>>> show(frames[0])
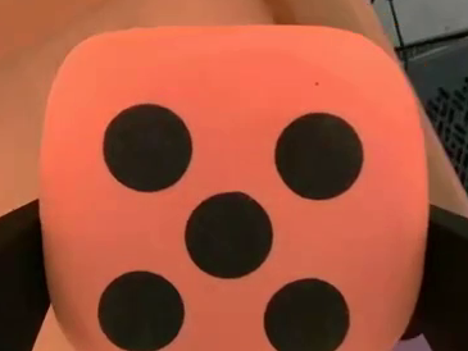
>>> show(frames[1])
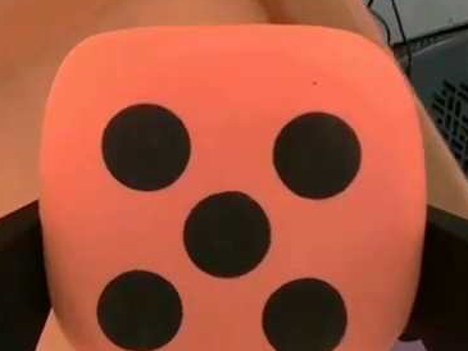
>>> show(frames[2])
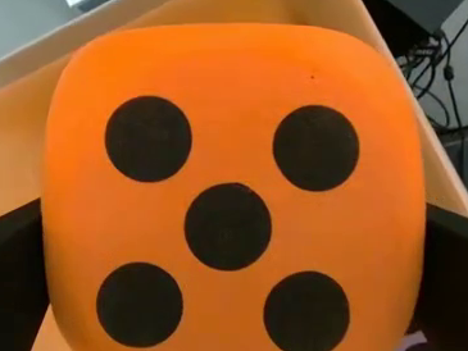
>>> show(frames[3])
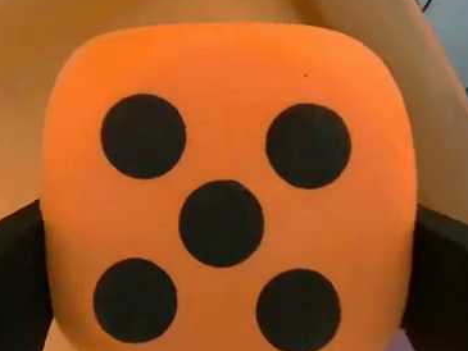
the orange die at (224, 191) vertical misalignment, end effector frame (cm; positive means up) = 1.8
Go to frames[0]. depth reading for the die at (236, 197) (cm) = 7.7
